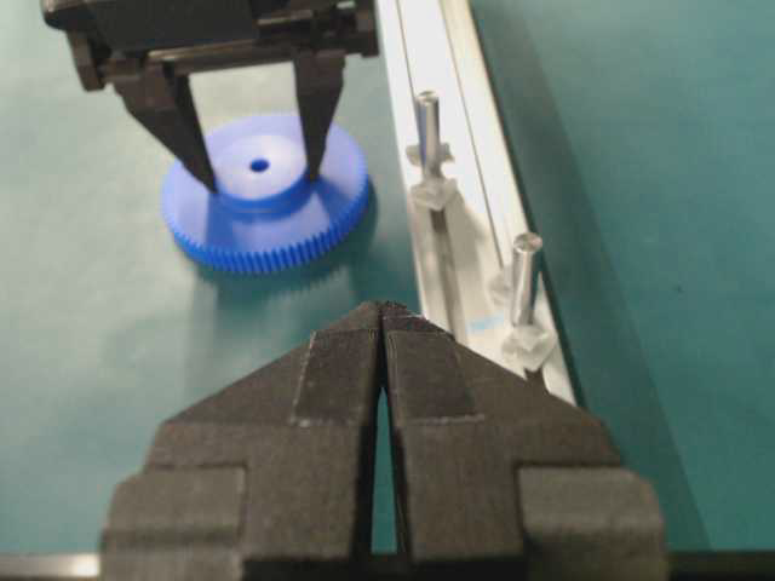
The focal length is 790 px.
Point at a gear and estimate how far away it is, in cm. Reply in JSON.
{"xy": [273, 236], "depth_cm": 42.0}
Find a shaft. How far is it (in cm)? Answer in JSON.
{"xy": [524, 272], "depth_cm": 32.6}
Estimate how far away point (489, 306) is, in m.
0.367
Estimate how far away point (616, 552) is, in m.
0.077
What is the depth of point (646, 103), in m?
0.481
